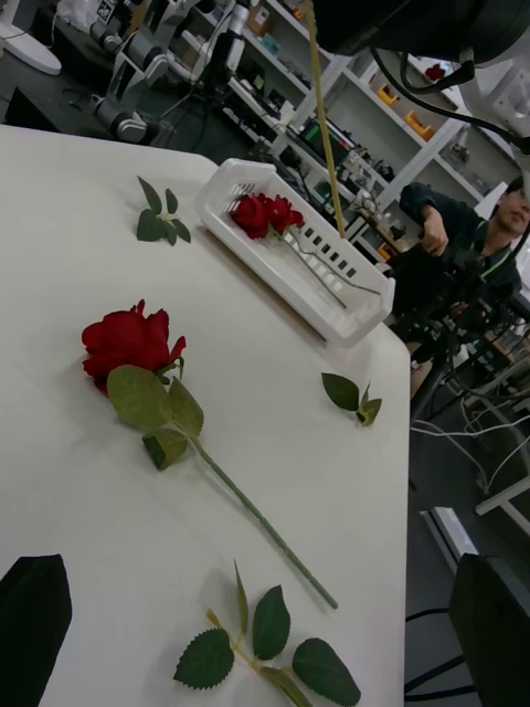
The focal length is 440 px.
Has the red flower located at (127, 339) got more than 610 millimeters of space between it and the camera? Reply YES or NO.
NO.
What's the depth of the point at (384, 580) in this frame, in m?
0.433 meters.
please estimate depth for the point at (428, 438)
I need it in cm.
291.5 centimeters.
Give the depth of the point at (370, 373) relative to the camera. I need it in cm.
80.9 centimeters.
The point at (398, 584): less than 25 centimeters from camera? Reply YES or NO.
NO.
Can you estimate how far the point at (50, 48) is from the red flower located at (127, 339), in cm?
402.0 centimeters.
